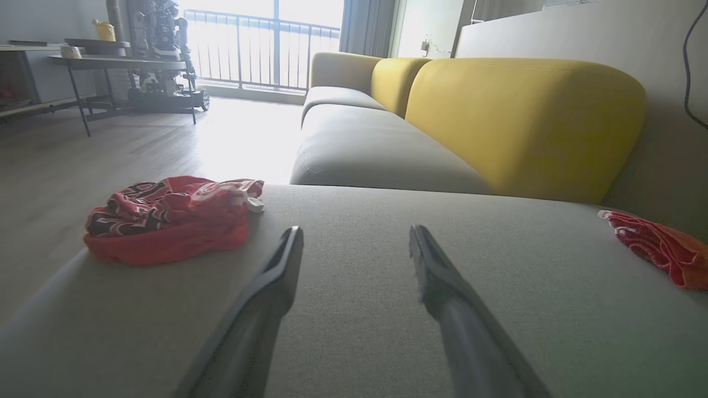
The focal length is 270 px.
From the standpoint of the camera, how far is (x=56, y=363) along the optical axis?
0.637 feet

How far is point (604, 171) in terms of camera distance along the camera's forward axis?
668mm

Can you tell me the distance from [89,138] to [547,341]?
2.307 meters

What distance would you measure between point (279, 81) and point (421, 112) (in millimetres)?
2690

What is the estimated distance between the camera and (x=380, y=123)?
116.5 centimetres

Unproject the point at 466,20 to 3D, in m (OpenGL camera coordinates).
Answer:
(0.696, 1.038, -1.608)

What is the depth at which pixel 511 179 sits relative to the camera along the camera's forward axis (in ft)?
2.381

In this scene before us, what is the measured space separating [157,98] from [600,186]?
2.930 metres

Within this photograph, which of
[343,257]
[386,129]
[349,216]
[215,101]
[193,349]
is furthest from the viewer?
[215,101]

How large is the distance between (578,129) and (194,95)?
9.106 feet

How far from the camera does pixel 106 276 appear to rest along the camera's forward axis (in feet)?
0.893

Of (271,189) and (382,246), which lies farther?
(271,189)

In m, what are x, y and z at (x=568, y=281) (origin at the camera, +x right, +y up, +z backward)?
(0.267, -0.111, -0.325)

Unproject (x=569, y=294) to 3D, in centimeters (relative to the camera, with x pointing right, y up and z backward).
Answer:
(25.3, -12.0, -30.6)

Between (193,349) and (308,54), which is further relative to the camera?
(308,54)

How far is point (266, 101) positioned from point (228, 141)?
1.712m

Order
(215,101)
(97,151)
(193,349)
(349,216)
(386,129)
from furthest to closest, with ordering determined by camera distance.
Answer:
(215,101) → (97,151) → (386,129) → (349,216) → (193,349)

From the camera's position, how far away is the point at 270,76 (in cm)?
344.1

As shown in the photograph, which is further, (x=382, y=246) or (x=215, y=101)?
(x=215, y=101)

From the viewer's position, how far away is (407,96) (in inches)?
65.33

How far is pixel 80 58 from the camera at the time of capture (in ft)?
4.859

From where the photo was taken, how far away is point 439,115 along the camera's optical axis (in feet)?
3.768

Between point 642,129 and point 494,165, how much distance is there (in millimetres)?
358
